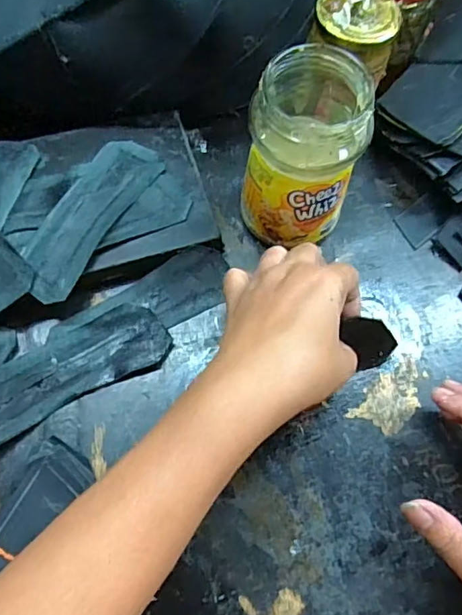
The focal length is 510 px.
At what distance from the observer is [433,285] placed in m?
0.402

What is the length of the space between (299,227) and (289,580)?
9.27 inches

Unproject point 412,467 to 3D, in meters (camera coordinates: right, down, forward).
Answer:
(0.124, 0.109, 0.347)

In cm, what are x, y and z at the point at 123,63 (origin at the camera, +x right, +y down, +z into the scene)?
(-7.9, -17.9, 38.3)

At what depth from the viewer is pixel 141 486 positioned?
232 mm

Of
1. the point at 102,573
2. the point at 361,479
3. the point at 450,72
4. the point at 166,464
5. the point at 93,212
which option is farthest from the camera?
the point at 450,72

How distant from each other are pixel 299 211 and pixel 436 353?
14.8 centimetres

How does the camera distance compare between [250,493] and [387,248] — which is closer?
[250,493]

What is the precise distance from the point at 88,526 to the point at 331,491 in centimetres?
17.6

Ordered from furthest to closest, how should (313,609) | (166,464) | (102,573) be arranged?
(313,609) > (166,464) > (102,573)

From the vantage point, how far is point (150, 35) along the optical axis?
0.366 metres

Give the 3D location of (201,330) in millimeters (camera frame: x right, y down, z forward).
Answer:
(-22, 17, 381)

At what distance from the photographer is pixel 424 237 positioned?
416mm

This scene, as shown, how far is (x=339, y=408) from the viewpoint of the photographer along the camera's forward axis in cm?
36.1

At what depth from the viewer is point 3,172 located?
1.313 feet

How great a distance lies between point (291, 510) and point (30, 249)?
10.07 inches

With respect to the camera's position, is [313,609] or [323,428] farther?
[323,428]

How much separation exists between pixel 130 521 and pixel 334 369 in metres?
0.134

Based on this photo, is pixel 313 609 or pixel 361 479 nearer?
pixel 313 609

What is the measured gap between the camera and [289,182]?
1.106 feet

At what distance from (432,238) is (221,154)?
0.624ft

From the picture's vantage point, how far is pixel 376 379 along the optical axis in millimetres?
370

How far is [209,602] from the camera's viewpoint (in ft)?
1.021
